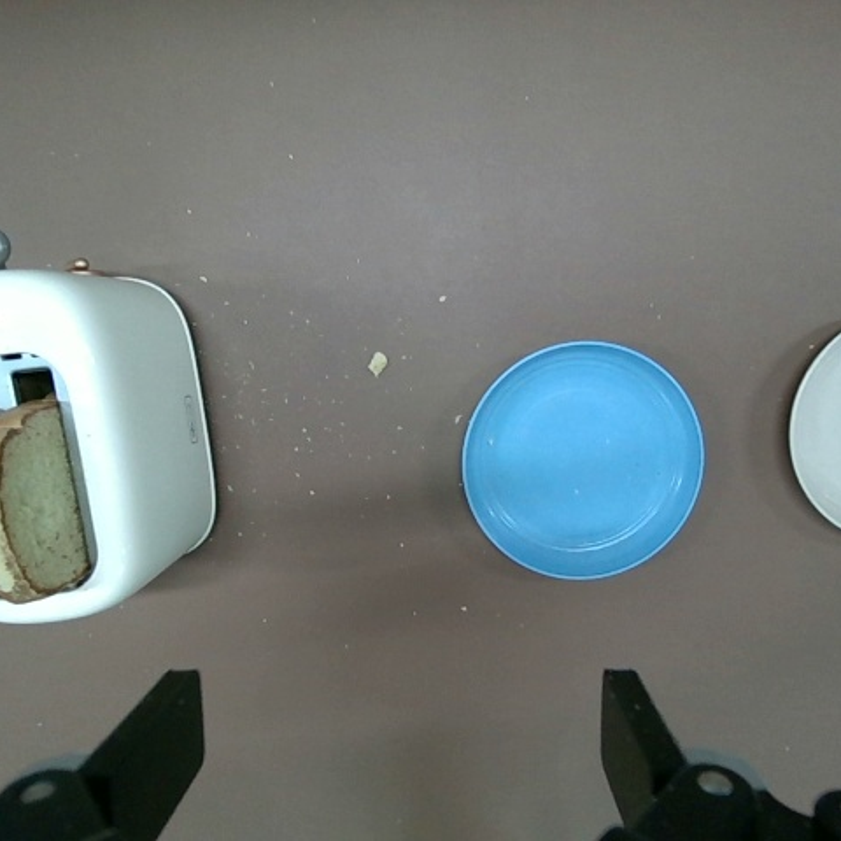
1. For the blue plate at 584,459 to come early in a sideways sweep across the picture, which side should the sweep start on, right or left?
Right
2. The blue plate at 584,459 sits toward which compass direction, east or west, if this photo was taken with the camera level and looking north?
East
